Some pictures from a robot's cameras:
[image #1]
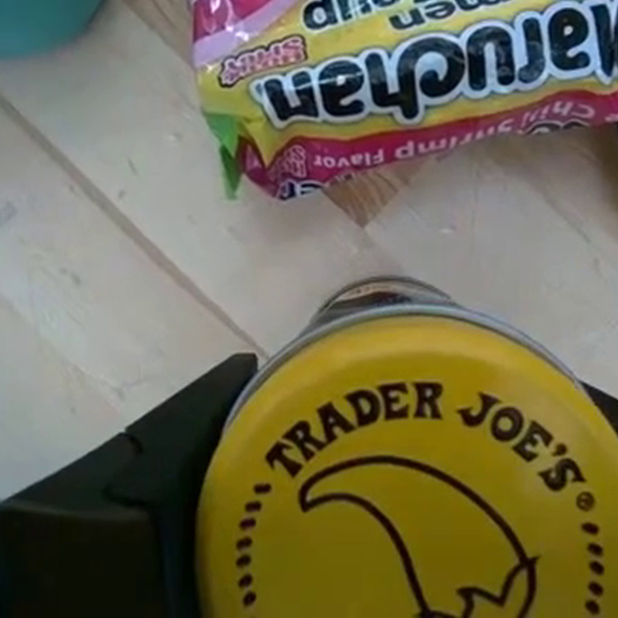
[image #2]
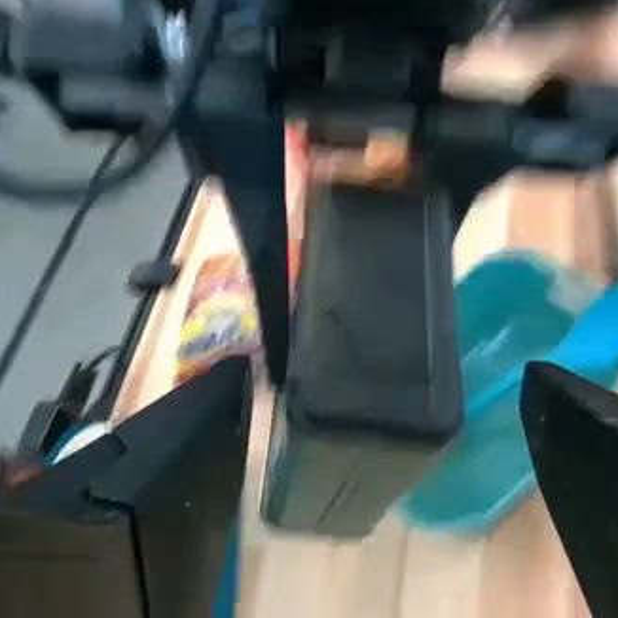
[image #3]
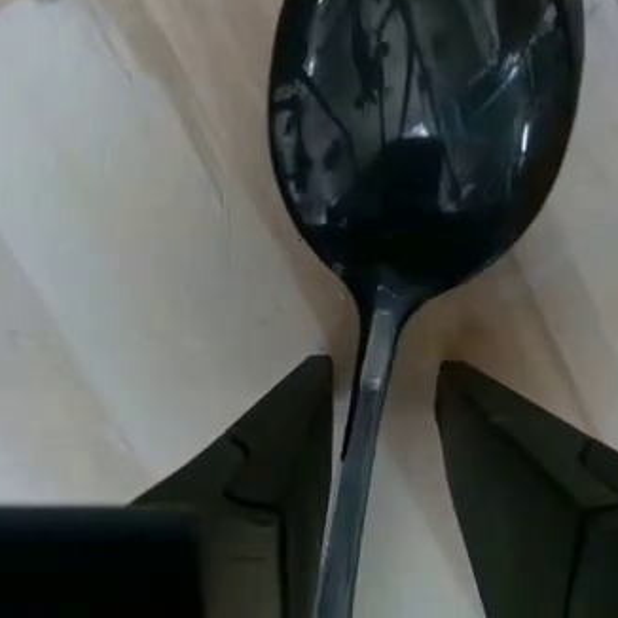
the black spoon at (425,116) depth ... 3.1 inches.
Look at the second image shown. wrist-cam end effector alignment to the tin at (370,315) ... Left: 0.1 inches / up: 0.4 inches.
